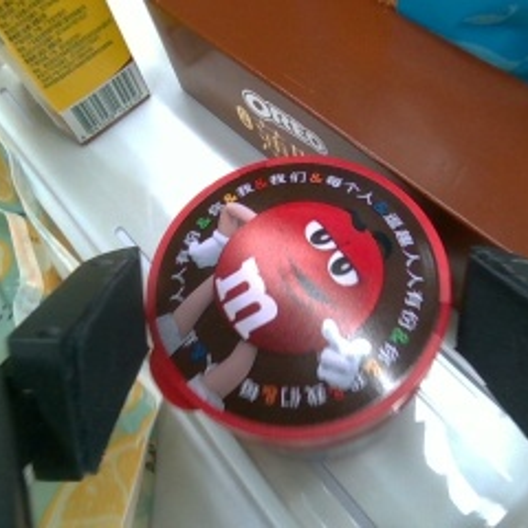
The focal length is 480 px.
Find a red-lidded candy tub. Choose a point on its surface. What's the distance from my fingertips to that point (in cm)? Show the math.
Where the fingertips would meet: pixel (313, 292), depth ≈ 11.2 cm
Red-lidded candy tub: pixel (295, 291), depth ≈ 8.9 cm
Forward = object depth − fingertip depth = 8.9 − 11.2 = -2.3 cm
Right of the fingertips ≈ -0.5 cm
Down from the fingertips ≈ -0.1 cm
Total distance = √(forward² + right² + down²) = √((-2.3)² + (-0.5)² + (-0.1)²) = 2.4 cm
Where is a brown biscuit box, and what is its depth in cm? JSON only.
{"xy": [471, 122], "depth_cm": 13.4}
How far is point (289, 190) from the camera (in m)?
0.10
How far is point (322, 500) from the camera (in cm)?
14.7
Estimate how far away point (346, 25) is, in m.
0.16
